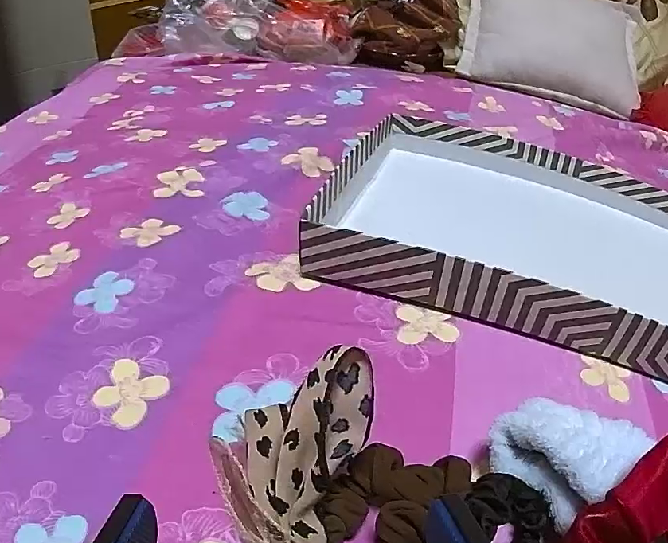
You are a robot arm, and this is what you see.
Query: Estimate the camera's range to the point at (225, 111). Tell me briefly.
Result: Estimated at 0.563 meters.
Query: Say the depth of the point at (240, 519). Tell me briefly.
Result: Around 0.147 meters.
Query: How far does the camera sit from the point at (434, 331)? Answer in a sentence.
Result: That's 0.259 meters.
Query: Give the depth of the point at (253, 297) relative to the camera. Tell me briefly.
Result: 0.276 meters.
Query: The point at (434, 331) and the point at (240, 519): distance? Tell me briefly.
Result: ~0.150 meters
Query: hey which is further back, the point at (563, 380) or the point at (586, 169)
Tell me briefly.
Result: The point at (586, 169), I'd say.
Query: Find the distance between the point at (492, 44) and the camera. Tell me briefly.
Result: Roughly 0.910 meters from the viewpoint.
